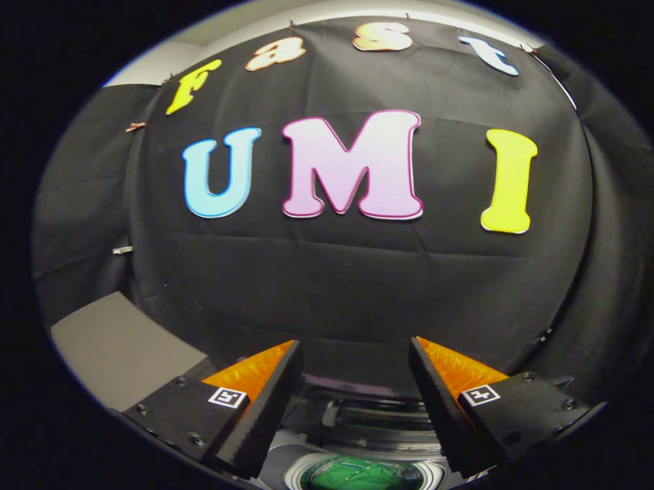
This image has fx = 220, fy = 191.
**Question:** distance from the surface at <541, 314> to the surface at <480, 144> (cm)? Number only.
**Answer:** 67.1

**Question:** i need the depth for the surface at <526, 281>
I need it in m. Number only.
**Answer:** 0.465

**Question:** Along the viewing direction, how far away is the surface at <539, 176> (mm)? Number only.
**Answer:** 386

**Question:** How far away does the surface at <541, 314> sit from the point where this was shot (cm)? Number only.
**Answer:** 45.5

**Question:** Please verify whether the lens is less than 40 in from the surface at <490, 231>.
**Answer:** Yes.

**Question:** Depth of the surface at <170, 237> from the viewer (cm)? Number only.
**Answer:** 86.5

